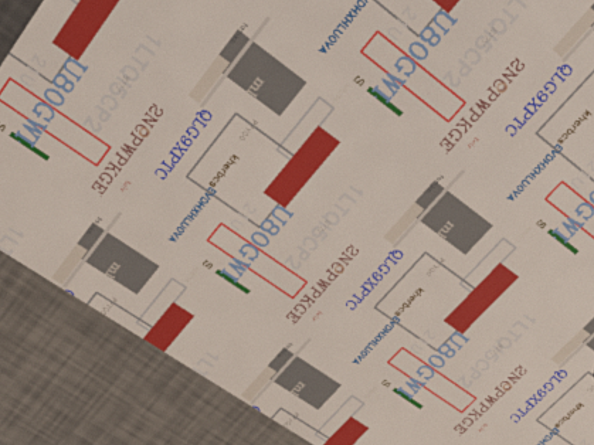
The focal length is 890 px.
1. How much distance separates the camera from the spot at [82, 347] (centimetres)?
Somewhere near 27.9 cm.
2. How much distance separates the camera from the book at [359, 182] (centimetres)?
Somewhere near 22.4 cm.
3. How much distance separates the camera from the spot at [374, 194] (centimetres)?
Somewhere near 22.6 cm.
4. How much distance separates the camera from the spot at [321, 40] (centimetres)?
Somewhere near 21.0 cm.
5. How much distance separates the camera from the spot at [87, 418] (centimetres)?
Somewhere near 29.0 cm.
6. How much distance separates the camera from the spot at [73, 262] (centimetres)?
Somewhere near 23.1 cm.
